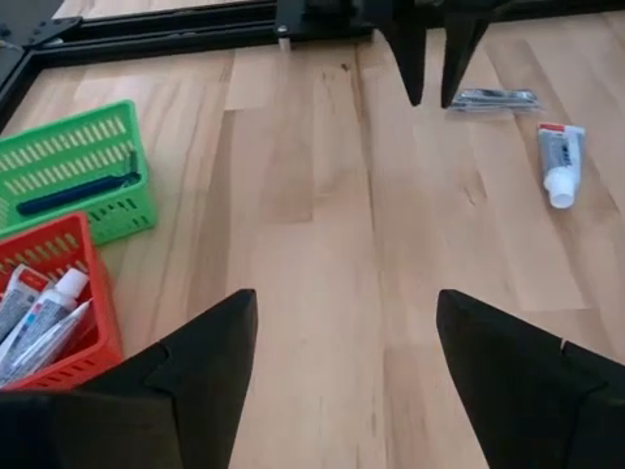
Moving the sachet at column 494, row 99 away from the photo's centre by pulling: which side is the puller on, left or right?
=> right
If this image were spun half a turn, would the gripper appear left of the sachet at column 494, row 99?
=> no
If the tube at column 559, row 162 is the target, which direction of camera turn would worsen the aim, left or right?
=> left
